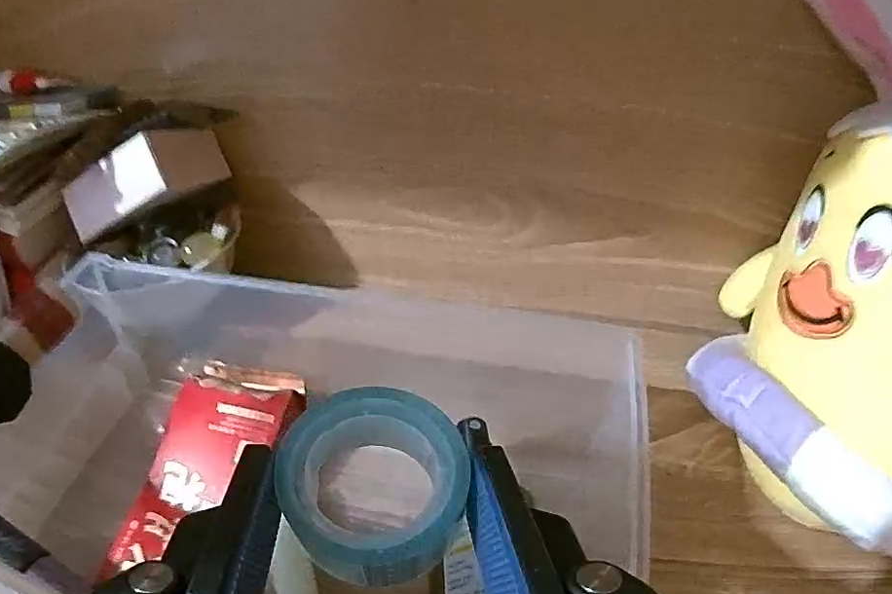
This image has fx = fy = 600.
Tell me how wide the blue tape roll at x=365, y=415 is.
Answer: 37 millimetres
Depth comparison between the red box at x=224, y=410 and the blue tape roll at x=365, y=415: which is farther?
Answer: the red box
